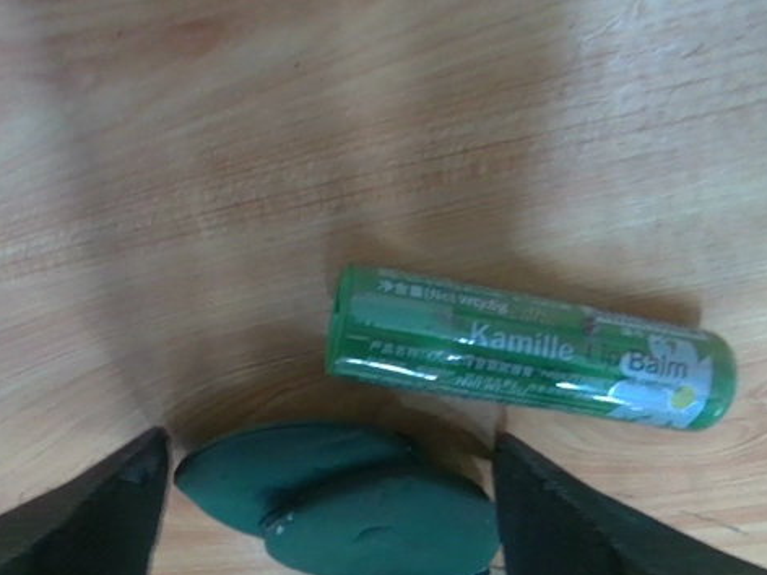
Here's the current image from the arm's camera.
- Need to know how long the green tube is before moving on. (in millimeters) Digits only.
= 68
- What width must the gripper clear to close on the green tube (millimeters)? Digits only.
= 17
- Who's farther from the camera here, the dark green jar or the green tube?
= dark green jar
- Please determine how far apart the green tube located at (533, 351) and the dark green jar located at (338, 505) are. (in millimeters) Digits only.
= 53
